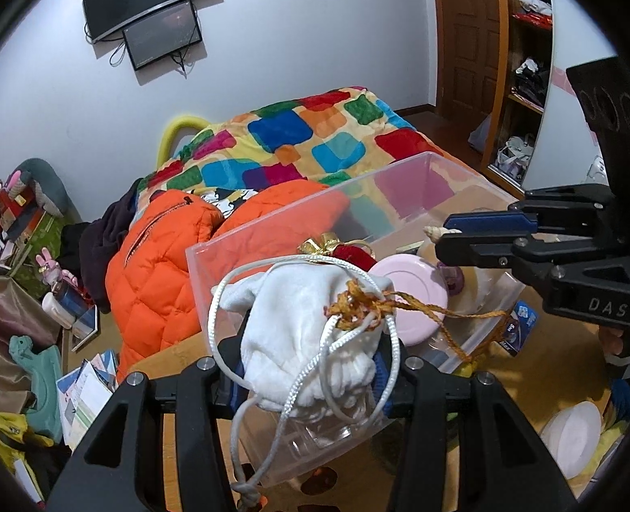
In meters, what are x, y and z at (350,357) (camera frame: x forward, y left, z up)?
(0.079, -0.012, -0.034)

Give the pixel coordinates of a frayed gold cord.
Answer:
(425, 310)

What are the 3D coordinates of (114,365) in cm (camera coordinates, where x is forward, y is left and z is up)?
(44.6, 52.0, -29.0)

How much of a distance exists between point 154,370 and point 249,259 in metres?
0.148

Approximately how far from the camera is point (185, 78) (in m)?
1.004

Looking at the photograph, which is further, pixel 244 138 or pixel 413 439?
pixel 244 138

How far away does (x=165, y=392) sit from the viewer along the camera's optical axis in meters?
0.063

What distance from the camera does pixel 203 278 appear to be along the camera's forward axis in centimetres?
16.1

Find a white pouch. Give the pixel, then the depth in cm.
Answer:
(307, 326), 8.1 cm

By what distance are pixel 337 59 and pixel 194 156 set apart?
4.491ft

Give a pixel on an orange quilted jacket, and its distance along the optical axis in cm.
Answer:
(157, 266), 26.4 cm

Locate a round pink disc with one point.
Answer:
[409,290]

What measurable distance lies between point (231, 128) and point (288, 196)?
1.709ft

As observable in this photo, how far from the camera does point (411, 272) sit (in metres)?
0.152

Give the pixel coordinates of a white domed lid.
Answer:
(572, 437)

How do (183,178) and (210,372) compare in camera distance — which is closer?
(210,372)

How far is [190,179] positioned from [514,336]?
2.291 ft

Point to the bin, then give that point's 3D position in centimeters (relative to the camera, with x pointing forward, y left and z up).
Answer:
[409,185], at (24.2, -9.9, 7.4)

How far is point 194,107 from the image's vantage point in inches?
45.66

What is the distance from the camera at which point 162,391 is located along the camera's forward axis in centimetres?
6.4

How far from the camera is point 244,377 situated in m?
0.074

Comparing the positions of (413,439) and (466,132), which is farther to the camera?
(466,132)

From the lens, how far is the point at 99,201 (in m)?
1.148
